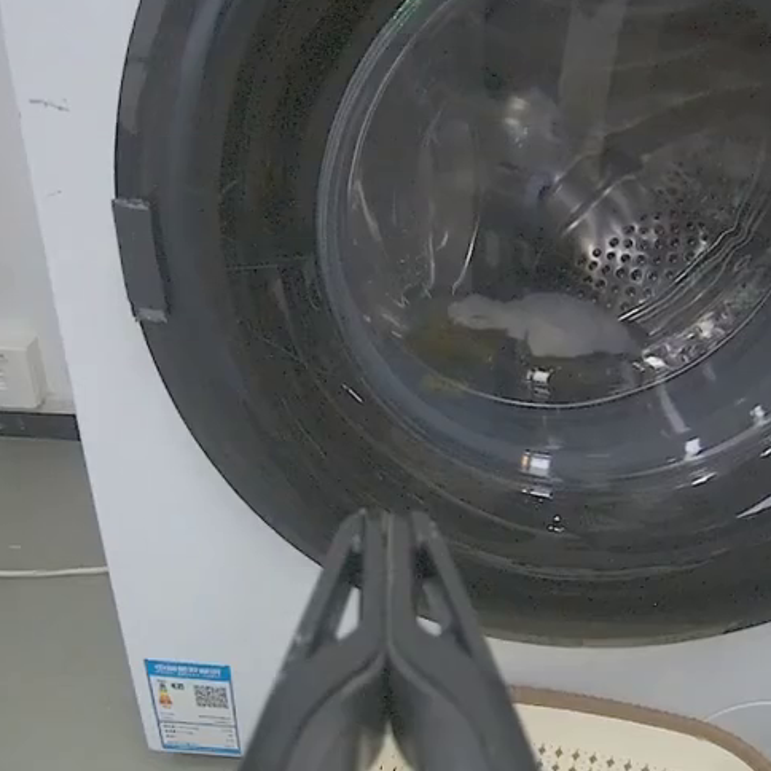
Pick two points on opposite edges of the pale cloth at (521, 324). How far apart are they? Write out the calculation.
True size ≈ 10.1 cm
Opposite edges: (454, 324), (623, 324)
Size in the image = 623 − 454 = 169 px
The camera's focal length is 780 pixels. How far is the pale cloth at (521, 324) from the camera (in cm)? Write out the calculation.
Distance = focal length × true size / size in the image = 780 × 10.1 / 169 = 46.6 cm
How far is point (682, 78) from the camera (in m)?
0.39
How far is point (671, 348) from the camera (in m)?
0.47
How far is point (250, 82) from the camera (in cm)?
36.5
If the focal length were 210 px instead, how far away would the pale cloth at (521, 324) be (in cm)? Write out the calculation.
Distance = focal length × true size / size in the image = 210 × 10.1 / 169 = 12.6 cm
